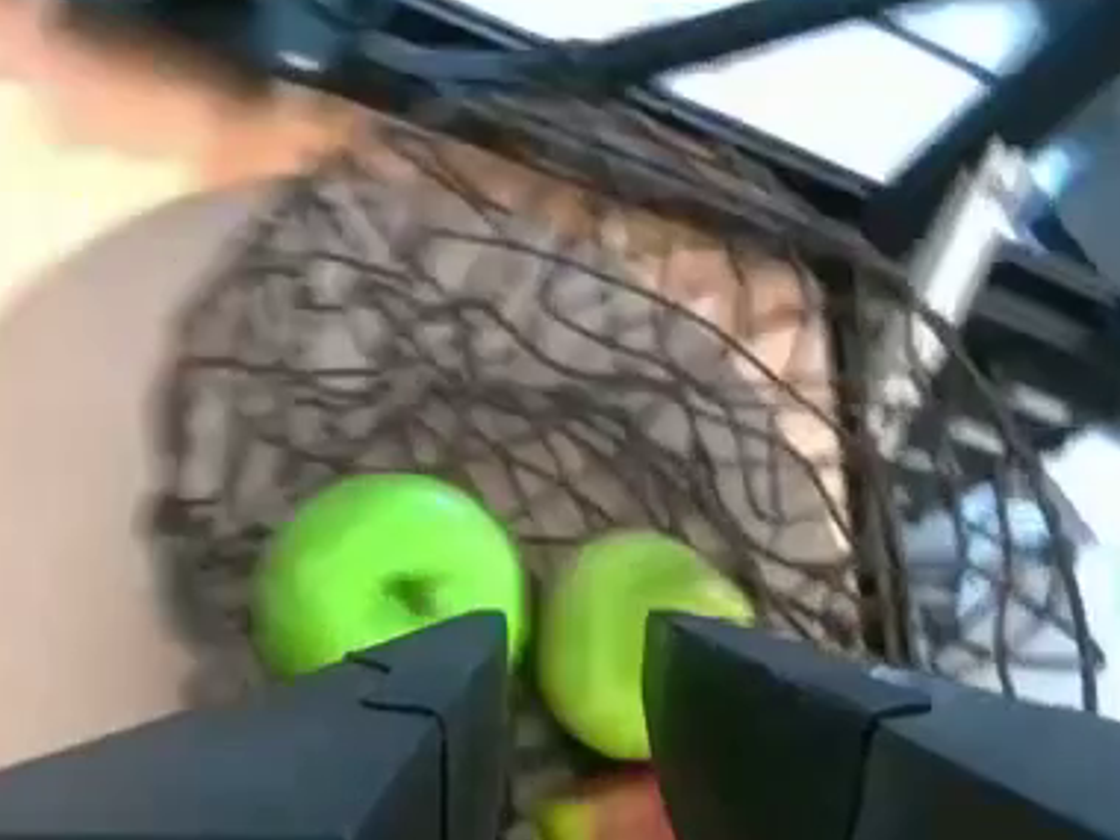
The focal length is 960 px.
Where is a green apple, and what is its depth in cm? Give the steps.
Pixel: (638, 573)
Edge pixels: (561, 722), (691, 550)
Size in pixels = √((691 − 561)² + (722 − 550)²) = 216 px
Physical size ≈ 7.1 cm
Distance = focal length × physical size ÷ size in pixels = 960 × 7.1 ÷ 216 = 31.6 cm
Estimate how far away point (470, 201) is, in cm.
44.4
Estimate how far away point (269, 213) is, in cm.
40.8
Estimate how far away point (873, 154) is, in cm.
56.3
